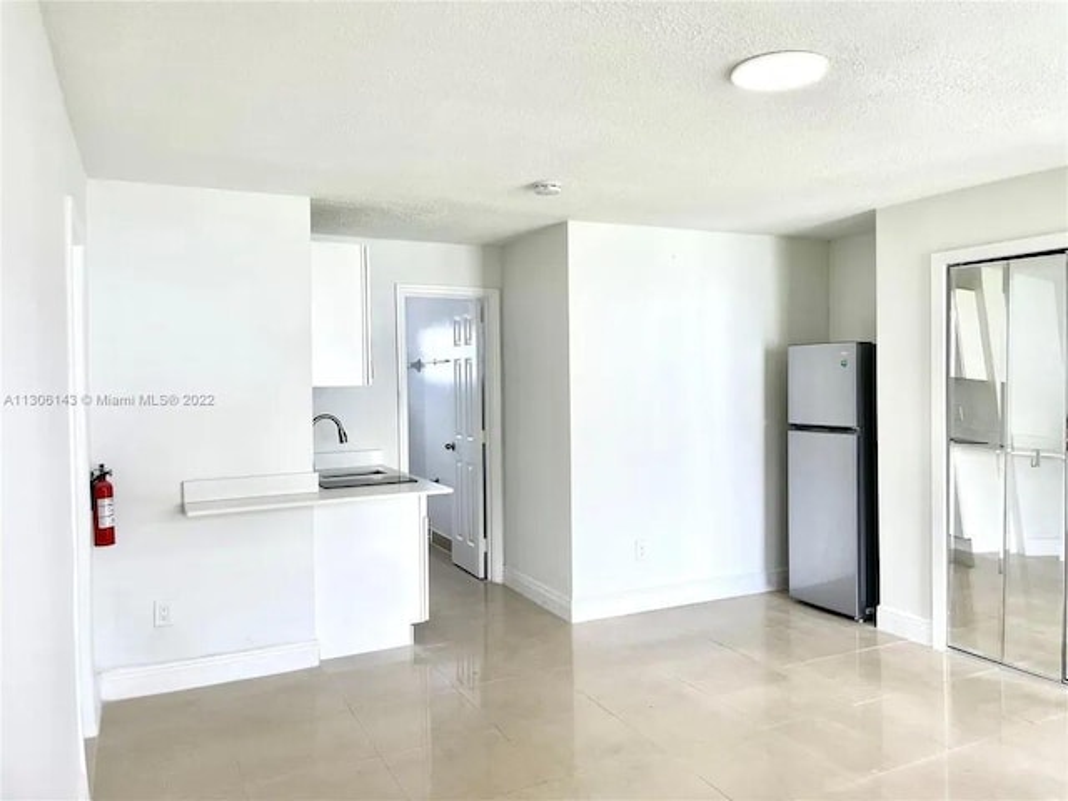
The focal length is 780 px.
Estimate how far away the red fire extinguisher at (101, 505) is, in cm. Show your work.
Edge pixels: (101, 464), (104, 547)
Actual size ≈ 35.0 cm
Size in pixels = √((104 − 101)² + (547 − 464)²) = 83 px
Distance = focal length × actual size ÷ size in pixels = 780 × 35.0 ÷ 83 = 328.9 cm
